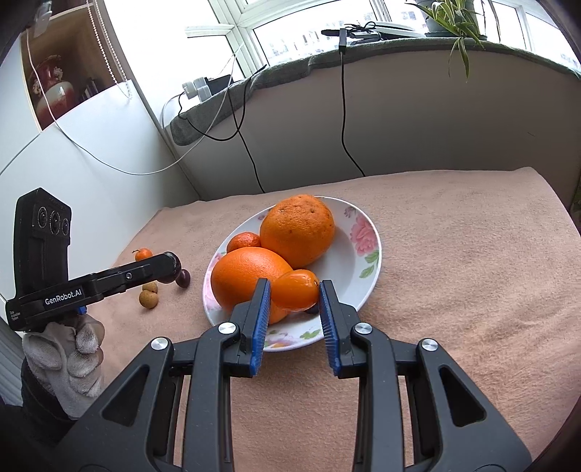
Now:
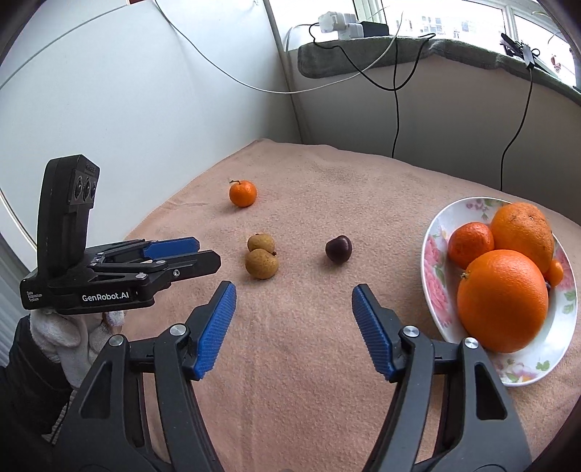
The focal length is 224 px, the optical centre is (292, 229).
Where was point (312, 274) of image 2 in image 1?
[173, 298]
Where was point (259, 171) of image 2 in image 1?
[156, 236]
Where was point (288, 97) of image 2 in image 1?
[175, 167]
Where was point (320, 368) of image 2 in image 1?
hidden
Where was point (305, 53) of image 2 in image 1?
[174, 127]
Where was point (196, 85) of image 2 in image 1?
[101, 184]
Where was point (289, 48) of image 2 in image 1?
[165, 124]
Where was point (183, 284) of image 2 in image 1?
[117, 324]
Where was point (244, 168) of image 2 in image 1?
[148, 237]
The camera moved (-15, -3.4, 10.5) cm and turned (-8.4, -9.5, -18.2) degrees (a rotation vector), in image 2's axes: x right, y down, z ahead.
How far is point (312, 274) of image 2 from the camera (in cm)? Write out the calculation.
In image 1: (173, 298)
Lens distortion: too large to triangulate
Depth by eye ≈ 19.3 cm
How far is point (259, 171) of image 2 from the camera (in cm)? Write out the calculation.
In image 1: (156, 236)
Lens distortion: too large to triangulate
Depth by eye ≈ 35.4 cm
